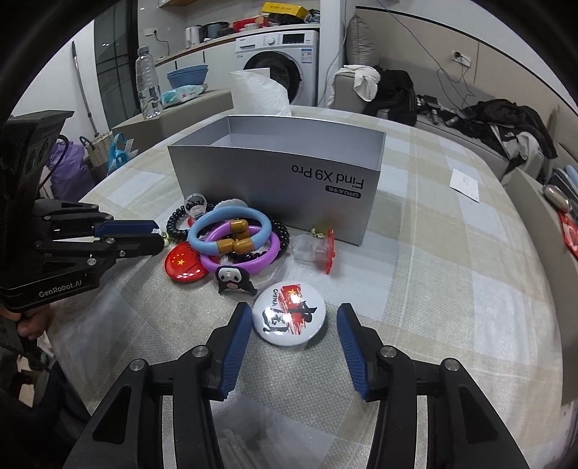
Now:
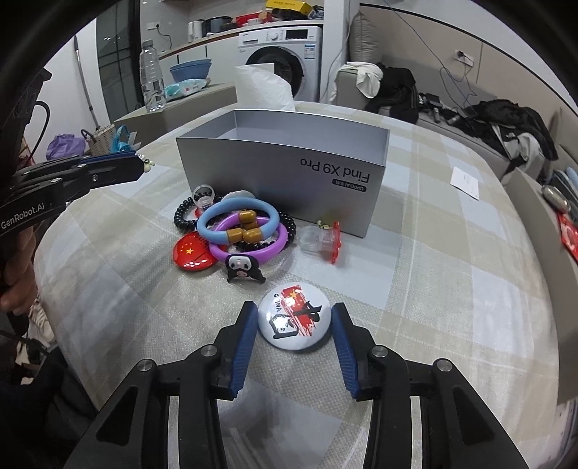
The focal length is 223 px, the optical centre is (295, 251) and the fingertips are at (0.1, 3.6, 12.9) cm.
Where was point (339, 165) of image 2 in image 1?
[332, 171]
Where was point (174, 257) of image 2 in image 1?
[166, 267]
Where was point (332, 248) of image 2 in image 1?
[326, 257]
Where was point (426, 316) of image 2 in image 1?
[425, 327]
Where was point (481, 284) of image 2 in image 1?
[482, 290]
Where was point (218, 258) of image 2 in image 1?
[209, 270]
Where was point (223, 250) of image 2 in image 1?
[213, 262]
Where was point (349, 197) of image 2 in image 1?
[343, 203]
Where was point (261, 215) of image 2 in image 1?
[253, 224]
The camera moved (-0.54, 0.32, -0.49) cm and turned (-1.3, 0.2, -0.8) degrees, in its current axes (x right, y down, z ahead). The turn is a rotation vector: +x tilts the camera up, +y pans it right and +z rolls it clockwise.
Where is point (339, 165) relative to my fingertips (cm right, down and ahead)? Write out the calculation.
In image 1: (332, 171)
Lens distortion: small
Without the rotation = (332, 171) rotated by (1.3, -0.2, 0.8) degrees = (333, 166)
Parallax in x = 333 - 339 = -6 px, too small to triangulate
Estimated depth ~ 13.5 cm
Right of the camera ~ 2.8 cm
Down from the camera ~ -5.6 cm
From the fingertips = (right, down, depth) - fingertips = (2.8, -5.6, 13.5) - (0.1, 3.6, 12.9) = (2.7, -9.2, 0.6) cm
Is that point where the fingertips would close? no
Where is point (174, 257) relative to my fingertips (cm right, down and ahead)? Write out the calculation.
In image 1: (166, 267)
Lens distortion: too large to triangulate
Estimated depth ~ 14.7 cm
Right of the camera ~ -9.0 cm
Down from the camera ~ 0.4 cm
From the fingertips = (right, down, depth) - fingertips = (-9.0, 0.4, 14.7) - (0.1, 3.6, 12.9) = (-9.1, -3.2, 1.8) cm
Is that point where the fingertips would close? no
